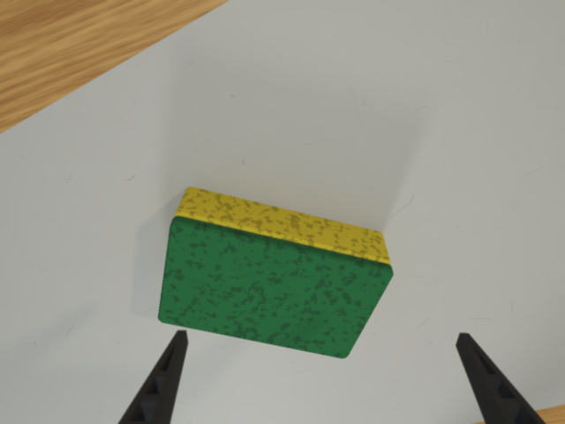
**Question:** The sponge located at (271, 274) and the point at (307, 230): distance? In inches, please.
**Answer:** Estimated: 1.0 inches.

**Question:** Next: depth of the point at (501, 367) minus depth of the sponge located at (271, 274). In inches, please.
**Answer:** by 3.2 inches

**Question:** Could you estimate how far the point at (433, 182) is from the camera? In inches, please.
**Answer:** Around 7.6 inches.

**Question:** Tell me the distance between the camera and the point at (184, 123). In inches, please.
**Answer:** Approximately 7.2 inches.

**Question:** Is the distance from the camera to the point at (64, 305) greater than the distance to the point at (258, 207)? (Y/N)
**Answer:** Y

